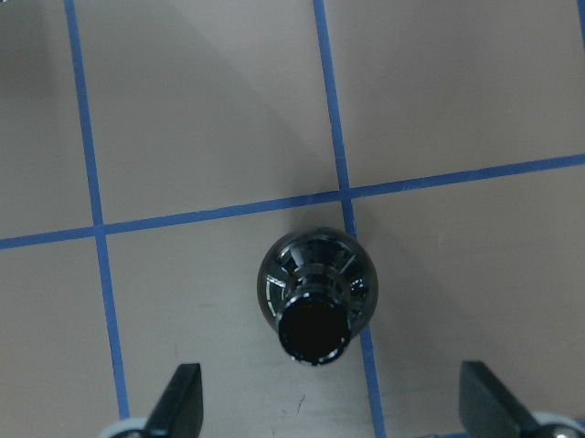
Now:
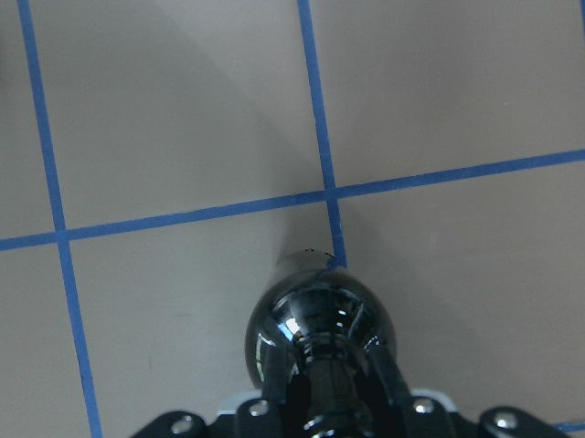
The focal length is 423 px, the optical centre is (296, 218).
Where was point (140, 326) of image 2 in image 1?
[167, 314]
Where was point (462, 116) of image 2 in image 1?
[468, 122]
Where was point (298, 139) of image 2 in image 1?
[315, 143]
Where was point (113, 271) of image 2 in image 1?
[144, 263]
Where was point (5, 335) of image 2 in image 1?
[45, 321]
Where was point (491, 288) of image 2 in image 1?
[498, 285]
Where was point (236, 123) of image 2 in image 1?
[258, 129]
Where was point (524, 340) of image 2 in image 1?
[530, 336]
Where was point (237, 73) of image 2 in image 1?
[260, 83]
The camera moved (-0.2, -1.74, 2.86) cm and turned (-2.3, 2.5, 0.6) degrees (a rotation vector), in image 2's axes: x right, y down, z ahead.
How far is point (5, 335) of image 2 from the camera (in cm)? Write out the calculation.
In image 1: (45, 321)
Lens distortion: small
With the camera's turn undone = (45, 321) rotated by (2.3, -2.5, -0.6) degrees = (23, 308)
Shift in y = 308 − 335 = -27 px
Pixels from centre = 308 − 218 = 90 px
Depth = (focal length × move down − pixels from centre × move ahead) / shift = (423 × (-1.74) − 90 × 2.86) / (-27) = (-736.02 − 257.4) / (-27) = -993.42 / (-27) = 36.8 cm
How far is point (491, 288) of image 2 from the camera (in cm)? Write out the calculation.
In image 1: (498, 285)
Lens distortion: small
With the camera's turn undone = (498, 285) rotated by (2.3, -2.5, -0.6) degrees = (475, 265)
Shift in y = 265 − 288 = -23 px
Pixels from centre = 265 − 218 = 47 px
Depth = (focal length × move down − pixels from centre × move ahead) / shift = (423 × (-1.74) − 47 × 2.86) / (-23) = (-736.02 − 134.42) / (-23) = -870.44 / (-23) = 37.8 cm
